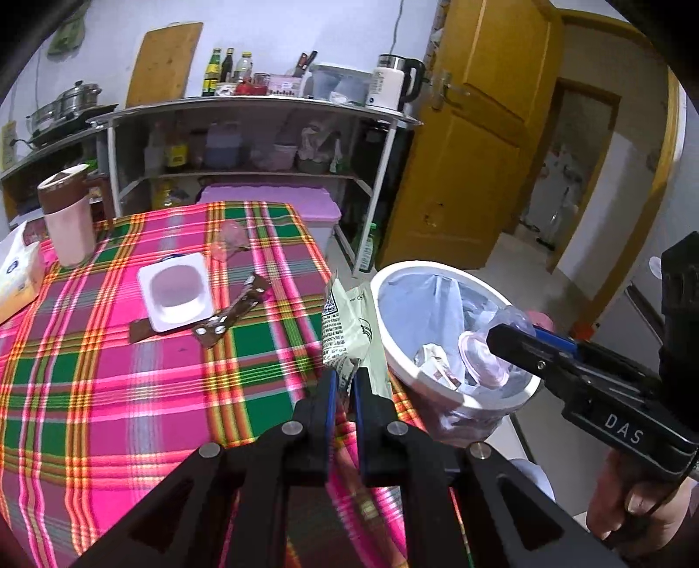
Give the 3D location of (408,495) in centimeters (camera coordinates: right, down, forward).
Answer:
(1.6, 4.9, 5.6)

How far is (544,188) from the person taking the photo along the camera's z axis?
2267 millimetres

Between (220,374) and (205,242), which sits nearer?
(220,374)

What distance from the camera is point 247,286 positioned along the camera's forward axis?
0.824 feet

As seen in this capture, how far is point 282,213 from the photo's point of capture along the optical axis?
0.430 m

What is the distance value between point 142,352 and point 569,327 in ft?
6.792

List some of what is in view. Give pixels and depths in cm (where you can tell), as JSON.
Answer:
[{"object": "tissue box", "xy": [18, 280]}, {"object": "crumpled green wrapper", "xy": [345, 323], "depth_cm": 13.4}, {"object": "white yogurt tub", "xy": [175, 293], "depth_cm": 20.0}, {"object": "brown-topped pitcher", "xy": [68, 214]}, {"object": "brown wrapper", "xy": [232, 310], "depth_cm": 23.1}, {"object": "white trash bin", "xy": [441, 393], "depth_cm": 21.3}]

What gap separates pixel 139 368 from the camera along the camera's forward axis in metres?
0.175

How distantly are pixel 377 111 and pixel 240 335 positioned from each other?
85.6 centimetres

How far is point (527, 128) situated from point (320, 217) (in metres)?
1.211

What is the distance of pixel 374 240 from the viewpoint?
117.4 centimetres

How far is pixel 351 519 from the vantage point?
0.134 metres

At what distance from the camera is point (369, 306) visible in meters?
0.140

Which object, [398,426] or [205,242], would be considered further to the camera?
[205,242]

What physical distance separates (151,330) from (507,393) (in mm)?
384

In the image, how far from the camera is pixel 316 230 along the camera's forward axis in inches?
36.60

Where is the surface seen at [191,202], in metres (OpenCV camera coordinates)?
(-0.726, -0.482, 1.038)

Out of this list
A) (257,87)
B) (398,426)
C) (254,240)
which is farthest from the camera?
(257,87)
